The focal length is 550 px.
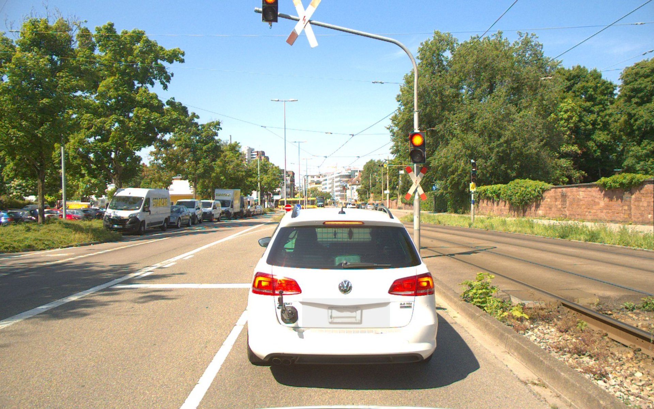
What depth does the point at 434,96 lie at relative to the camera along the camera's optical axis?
181ft

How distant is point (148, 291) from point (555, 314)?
6474 mm

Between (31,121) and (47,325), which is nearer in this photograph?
(47,325)

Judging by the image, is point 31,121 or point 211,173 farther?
point 211,173

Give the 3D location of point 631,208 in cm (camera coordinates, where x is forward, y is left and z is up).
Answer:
(2597, -1413, -32)

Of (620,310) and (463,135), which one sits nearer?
(620,310)

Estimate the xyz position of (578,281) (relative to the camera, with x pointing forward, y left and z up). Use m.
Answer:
(9.30, -4.16, -1.30)

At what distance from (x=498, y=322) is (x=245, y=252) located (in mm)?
11431

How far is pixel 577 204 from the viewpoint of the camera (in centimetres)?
3153

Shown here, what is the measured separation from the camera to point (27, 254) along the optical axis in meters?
19.0

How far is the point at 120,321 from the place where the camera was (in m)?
7.15

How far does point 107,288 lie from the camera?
391 inches

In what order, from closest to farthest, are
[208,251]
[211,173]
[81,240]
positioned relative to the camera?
1. [208,251]
2. [81,240]
3. [211,173]

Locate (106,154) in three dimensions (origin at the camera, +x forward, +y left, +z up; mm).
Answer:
(32913, 13548, 2672)

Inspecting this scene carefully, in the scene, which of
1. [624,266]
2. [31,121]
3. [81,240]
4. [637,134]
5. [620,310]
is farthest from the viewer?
[637,134]

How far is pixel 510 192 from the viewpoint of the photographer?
40.6 meters

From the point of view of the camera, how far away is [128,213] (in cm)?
2959

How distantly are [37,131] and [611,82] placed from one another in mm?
77189

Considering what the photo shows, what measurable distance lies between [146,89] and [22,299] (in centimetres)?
2921

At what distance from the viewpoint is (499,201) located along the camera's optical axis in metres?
44.9

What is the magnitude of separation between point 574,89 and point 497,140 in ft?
119

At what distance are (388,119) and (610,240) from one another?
145ft

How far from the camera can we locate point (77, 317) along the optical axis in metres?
7.32
